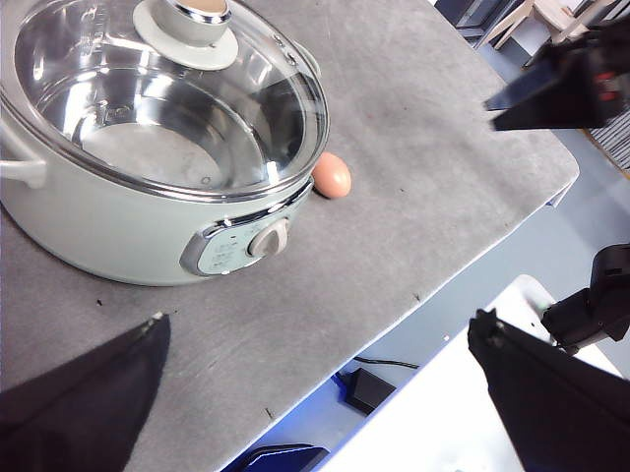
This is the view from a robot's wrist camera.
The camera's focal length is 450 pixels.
1. To aim at the lid at (x=167, y=98), where should the TCP go, across and up or down? Answer in a sentence.
To point right at the lid at (x=167, y=98), I need to shift 5.9 inches to the left and 1.8 inches up.
2. Figure out the distance from the fingertips to the egg at (x=334, y=175). Answer in a sentence.
Measured at the fingertips, my distance to the egg at (x=334, y=175) is 15.6 inches.
3. Ignoring left-right and up-down, how far ahead of the fingers along the approach axis is the lid at (x=167, y=98)? Answer in a sentence.
The forward offset of the lid at (x=167, y=98) from the gripper's fingertips along the tool axis is 13.5 inches.
